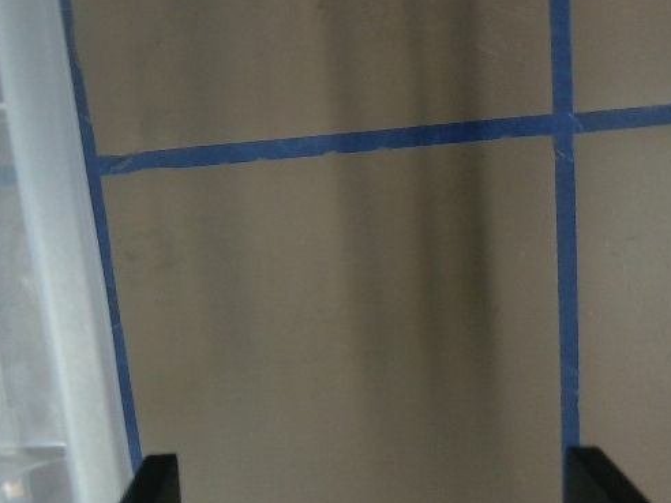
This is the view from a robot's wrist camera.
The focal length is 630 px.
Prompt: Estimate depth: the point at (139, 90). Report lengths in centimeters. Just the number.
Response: 30.9

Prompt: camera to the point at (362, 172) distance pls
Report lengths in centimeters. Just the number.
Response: 31.9

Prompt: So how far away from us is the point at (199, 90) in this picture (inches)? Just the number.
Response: 12.2

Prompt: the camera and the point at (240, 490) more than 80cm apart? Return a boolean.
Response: false

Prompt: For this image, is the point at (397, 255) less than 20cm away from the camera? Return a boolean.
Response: false

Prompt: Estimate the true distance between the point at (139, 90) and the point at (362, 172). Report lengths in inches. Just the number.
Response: 4.6

